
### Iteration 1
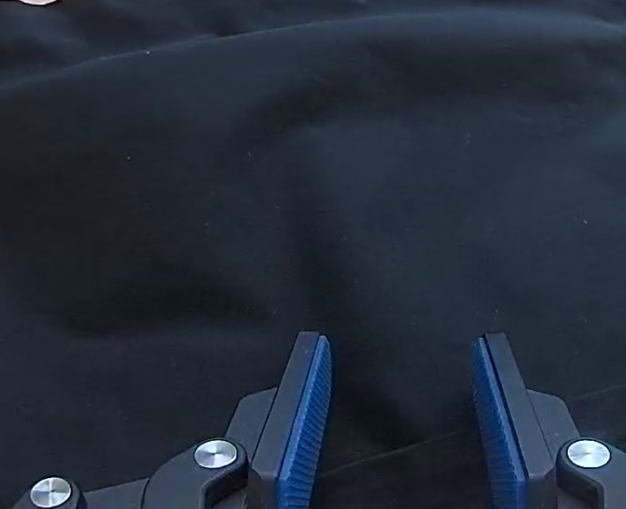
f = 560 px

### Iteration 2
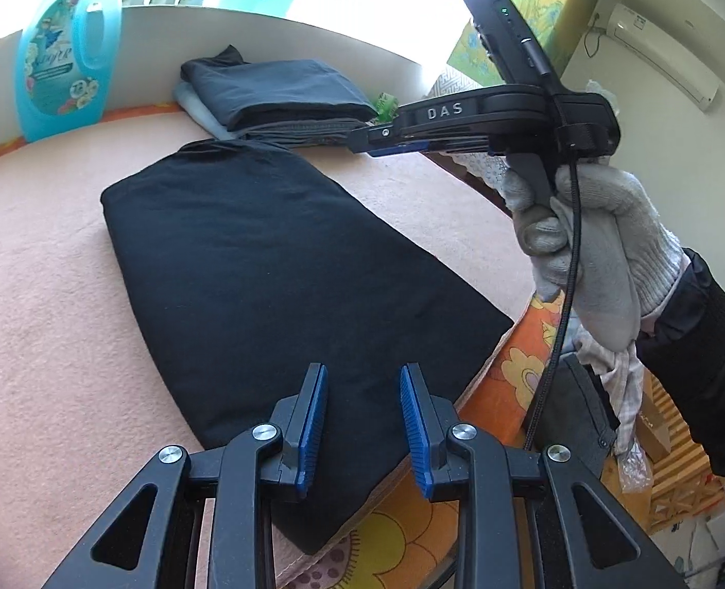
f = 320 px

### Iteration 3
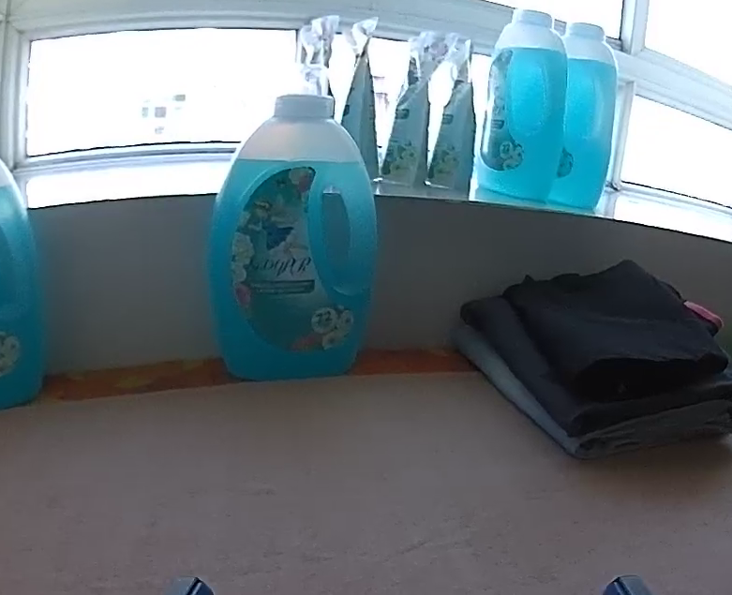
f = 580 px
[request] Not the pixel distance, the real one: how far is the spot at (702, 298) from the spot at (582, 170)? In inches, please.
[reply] Approx. 10.9 inches.
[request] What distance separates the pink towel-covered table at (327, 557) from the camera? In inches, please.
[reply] Approx. 12.6 inches.
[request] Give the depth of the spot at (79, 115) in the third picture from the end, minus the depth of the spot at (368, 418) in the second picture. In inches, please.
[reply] 1.1 inches.
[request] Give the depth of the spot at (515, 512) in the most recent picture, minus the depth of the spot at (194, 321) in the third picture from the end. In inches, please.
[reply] 9.5 inches.
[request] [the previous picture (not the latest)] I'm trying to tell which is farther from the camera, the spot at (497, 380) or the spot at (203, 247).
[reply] The spot at (497, 380).
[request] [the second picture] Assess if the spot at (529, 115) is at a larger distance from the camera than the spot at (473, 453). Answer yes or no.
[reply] Yes.
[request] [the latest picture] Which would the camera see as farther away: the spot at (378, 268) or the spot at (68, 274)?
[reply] The spot at (378, 268).
